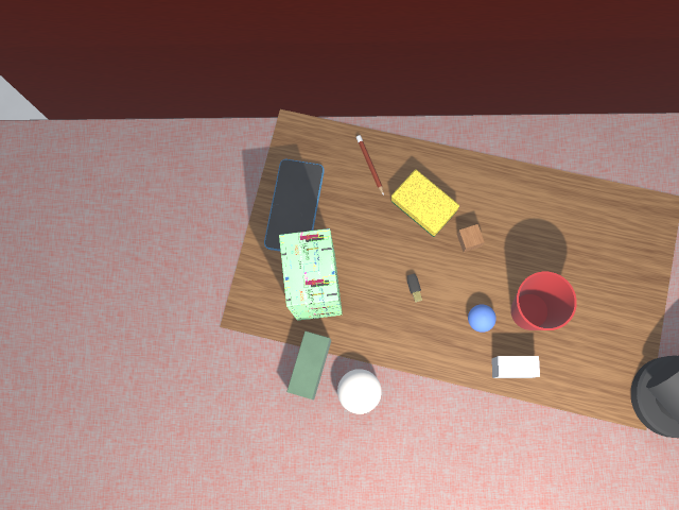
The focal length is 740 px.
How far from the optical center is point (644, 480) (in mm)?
1105

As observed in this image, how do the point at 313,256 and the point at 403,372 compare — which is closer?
the point at 313,256

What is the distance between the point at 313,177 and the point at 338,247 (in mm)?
122

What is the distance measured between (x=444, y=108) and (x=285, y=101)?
0.388 metres

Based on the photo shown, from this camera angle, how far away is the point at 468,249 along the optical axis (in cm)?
117.1

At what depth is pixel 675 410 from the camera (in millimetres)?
1015

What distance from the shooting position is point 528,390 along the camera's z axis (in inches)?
44.81

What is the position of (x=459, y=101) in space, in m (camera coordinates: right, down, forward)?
(0.289, -0.368, 1.772)

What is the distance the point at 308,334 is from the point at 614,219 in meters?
0.528

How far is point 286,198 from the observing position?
1209mm

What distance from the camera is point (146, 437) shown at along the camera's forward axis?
1146 mm

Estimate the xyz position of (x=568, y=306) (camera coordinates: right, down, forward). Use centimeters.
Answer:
(33.3, 7.5, 107.5)

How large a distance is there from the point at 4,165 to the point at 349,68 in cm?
73.1

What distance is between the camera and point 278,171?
4.001 ft

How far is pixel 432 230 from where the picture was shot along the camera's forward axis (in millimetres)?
1165

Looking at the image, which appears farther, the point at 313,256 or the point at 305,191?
the point at 305,191

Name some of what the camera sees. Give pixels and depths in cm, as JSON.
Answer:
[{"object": "ball", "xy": [482, 318], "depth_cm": 112.2}, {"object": "box", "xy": [516, 367], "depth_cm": 109.0}, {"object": "cube", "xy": [470, 238], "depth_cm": 116.0}, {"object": "pencil", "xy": [369, 164], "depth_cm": 121.6}]
